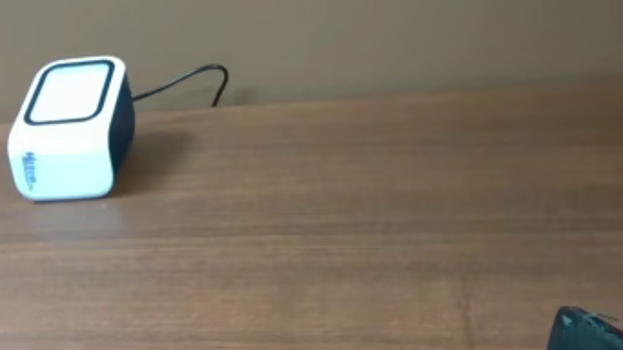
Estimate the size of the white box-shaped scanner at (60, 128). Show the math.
Real span ≈ 10.3 cm
Opposite edges: (11, 128), (133, 128)
Span in pixels = 133 − 11 = 122 px
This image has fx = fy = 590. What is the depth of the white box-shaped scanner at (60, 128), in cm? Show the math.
Distance = focal length × real span / span in pixels = 590 × 10.3 / 122 = 49.8 cm
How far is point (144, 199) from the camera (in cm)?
49.4
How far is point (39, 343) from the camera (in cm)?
35.9
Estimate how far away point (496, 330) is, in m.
0.325
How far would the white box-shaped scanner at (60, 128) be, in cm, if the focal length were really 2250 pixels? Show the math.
Distance = focal length × real span / span in pixels = 2250 × 10.3 / 122 = 190.0 cm
